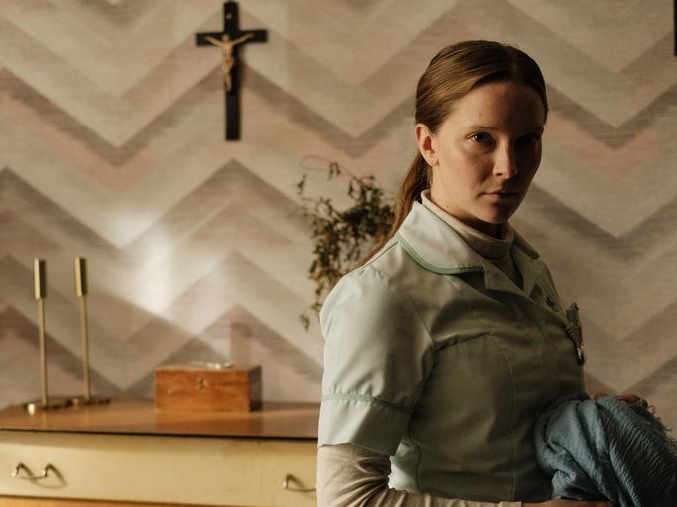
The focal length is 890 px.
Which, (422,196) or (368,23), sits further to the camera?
(368,23)

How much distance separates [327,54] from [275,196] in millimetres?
471

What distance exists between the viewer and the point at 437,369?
1.26 m

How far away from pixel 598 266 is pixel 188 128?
4.40 feet

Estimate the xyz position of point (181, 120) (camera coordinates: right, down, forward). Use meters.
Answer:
(-0.51, -0.43, 2.87)

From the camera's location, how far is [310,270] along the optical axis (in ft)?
8.81

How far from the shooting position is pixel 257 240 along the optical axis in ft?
9.26

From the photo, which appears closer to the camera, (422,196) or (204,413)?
(422,196)

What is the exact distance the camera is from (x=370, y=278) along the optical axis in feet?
4.10

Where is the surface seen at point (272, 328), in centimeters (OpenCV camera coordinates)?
(-21, 24, 283)

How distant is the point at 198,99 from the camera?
2.85 m

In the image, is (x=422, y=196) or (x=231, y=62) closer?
(x=422, y=196)

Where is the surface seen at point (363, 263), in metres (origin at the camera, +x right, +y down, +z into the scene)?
(0.04, 0.02, 1.35)

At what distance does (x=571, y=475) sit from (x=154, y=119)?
2037 mm

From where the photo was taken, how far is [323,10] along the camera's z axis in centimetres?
276

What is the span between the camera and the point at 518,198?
1.33m

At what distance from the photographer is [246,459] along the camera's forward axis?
2349mm

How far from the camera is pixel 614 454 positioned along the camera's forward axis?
1.22 m

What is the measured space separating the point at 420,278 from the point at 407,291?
46mm

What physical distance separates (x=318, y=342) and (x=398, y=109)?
764 mm

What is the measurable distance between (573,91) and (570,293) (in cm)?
59
